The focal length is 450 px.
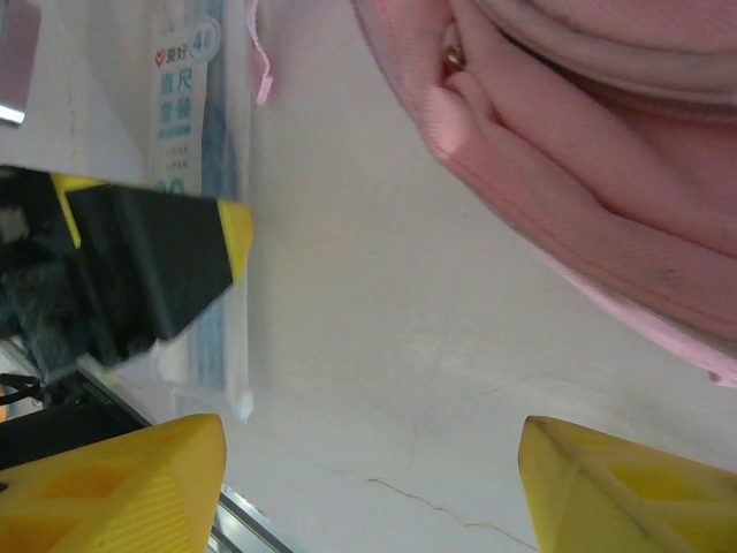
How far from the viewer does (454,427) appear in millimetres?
180

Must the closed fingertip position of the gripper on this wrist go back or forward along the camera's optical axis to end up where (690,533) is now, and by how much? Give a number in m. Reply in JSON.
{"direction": "back", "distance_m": 0.035}

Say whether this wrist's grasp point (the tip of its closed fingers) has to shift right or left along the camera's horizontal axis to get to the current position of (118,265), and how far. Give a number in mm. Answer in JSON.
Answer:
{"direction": "left", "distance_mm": 87}

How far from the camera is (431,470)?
0.189 metres

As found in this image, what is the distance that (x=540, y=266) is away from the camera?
15.3 cm

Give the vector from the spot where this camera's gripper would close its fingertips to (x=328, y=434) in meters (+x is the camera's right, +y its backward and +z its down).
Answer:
(-0.020, -0.128, 0.044)

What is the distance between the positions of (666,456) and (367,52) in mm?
169

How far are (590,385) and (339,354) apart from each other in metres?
0.107

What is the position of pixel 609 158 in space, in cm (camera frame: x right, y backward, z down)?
(7.0, -12.9, -3.4)

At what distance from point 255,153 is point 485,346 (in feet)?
0.480

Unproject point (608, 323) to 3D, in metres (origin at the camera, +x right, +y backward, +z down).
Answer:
(0.077, -0.142, 0.015)

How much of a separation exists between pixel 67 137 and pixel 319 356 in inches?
11.45

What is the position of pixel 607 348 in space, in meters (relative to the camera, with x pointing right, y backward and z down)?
(0.077, -0.143, 0.023)

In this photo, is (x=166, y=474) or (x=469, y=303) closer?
(x=166, y=474)

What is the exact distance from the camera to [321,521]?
0.763 feet

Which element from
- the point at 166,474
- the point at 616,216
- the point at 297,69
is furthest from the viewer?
the point at 297,69

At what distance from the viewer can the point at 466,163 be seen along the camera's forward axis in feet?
0.488

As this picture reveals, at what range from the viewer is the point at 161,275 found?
16.1cm

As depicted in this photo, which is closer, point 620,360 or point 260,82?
point 620,360

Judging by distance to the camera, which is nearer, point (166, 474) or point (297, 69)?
point (166, 474)

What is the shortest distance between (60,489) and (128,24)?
12.08 inches

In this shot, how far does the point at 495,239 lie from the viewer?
6.33 inches

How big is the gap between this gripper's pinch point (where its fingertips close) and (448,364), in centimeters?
9.0

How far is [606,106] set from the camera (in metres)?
0.133

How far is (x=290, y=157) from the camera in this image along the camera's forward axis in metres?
0.214

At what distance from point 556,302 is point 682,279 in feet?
0.123

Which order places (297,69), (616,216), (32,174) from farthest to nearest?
1. (297,69)
2. (32,174)
3. (616,216)
